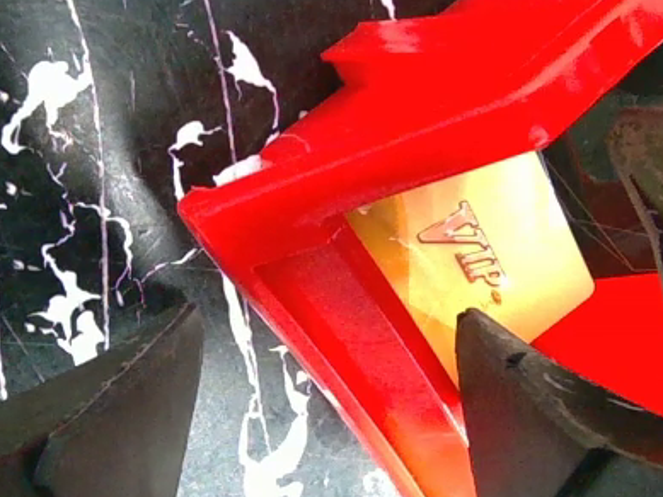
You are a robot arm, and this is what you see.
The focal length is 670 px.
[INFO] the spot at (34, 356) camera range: 0.142 m
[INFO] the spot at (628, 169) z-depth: 0.144 m
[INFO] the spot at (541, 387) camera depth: 0.097 m
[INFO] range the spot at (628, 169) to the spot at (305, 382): 0.095 m
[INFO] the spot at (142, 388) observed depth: 0.106 m
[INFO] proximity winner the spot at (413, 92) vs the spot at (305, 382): the spot at (413, 92)
